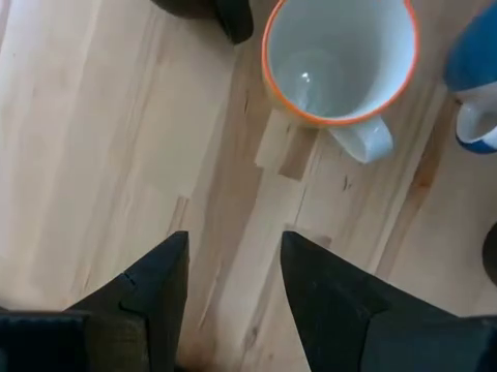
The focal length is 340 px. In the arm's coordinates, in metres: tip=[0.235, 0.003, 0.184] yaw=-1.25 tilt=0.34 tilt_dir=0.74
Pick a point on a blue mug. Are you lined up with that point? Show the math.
Blue mug: pixel (491, 72)
Going straight down, the gripper lands at: (252, 201)
Offset right in the picture ≈ 0.149 m
Offset up in the picture ≈ 0.086 m
Picture right, in the arm's axes = (cos(yaw), sin(yaw)) = (cos(-1.25), sin(-1.25)) = (0.315, -0.949)
Picture up, in the arm's axes = (-sin(yaw), cos(yaw)) = (0.949, 0.315)
Move = offset right · picture right + offset up · picture up = 0.149 · (0.315, -0.949) + 0.086 · (0.949, 0.315) = (0.129, -0.114) m
Goal = tip + move = (0.235, 0.003) + (0.129, -0.114) = (0.364, -0.111) m
Distance to move = √(0.129² + (-0.114)²) = 0.172 m
Lined up (within 0.02 m)? 0.172 ≥ 0.02, so no
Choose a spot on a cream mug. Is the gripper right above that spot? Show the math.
Cream mug: pixel (339, 42)
Going straight down, the gripper lands at: (252, 201)
Offset right in the picture ≈ 0.066 m
Offset up in the picture ≈ 0.123 m
Picture right, in the arm's axes = (cos(yaw), sin(yaw)) = (cos(-1.25), sin(-1.25)) = (0.315, -0.949)
Picture up, in the arm's axes = (-sin(yaw), cos(yaw)) = (0.949, 0.315)
Move = offset right · picture right + offset up · picture up = 0.066 · (0.315, -0.949) + 0.123 · (0.949, 0.315) = (0.138, -0.024) m
Goal = tip + move = (0.235, 0.003) + (0.138, -0.024) = (0.373, -0.021) m
Distance to move = √(0.138² + (-0.024)²) = 0.140 m
Lined up (within 0.02 m)? 0.140 ≥ 0.02, so no
